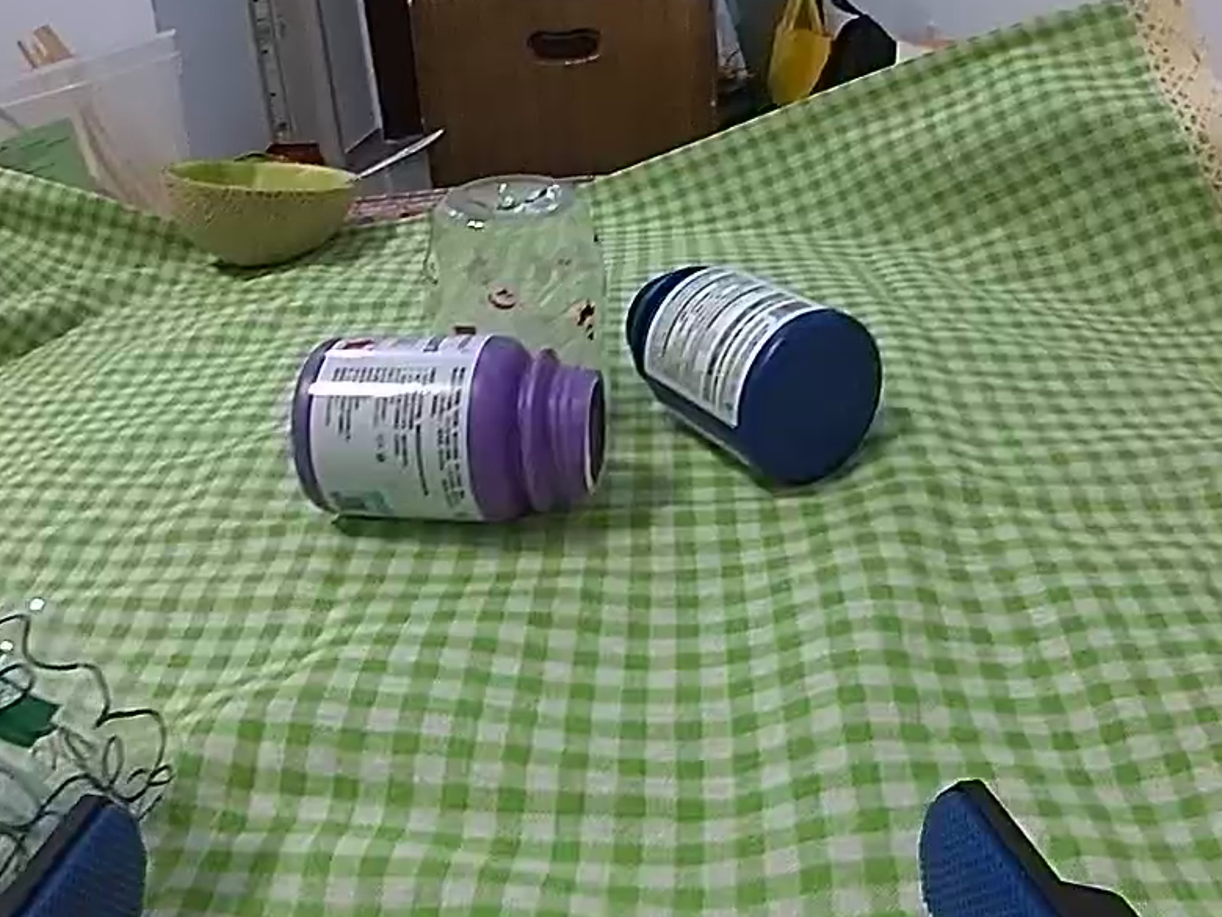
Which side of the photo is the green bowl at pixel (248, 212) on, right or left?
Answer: left
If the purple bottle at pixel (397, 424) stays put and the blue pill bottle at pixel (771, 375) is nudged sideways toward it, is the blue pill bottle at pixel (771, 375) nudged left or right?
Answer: left
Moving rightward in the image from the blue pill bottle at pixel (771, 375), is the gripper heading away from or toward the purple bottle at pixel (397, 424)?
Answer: away from
